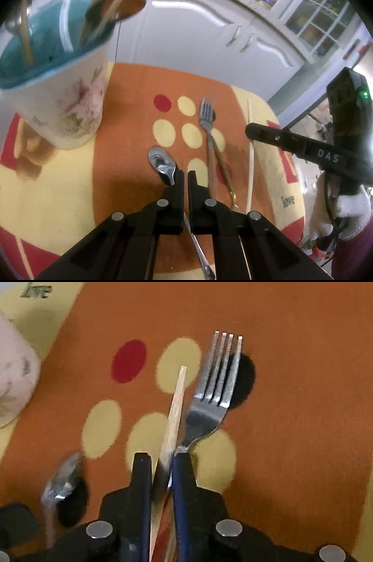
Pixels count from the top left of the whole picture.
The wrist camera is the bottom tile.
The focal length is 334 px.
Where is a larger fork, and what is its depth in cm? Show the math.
Pixel: (213, 388)
Edges: (196, 444), (234, 334)
Size in the image = sqrt((234 - 196)**2 + (444 - 334)**2) = 116 px
True size ~ 7.2 cm
Distance from the camera = focal length * true size / size in the image = 334 * 7.2 / 116 = 20.7 cm
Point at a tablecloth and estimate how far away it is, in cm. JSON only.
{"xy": [313, 374], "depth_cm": 17.7}
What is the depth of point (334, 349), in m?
0.18
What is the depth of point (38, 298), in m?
0.35
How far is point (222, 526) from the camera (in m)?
0.08
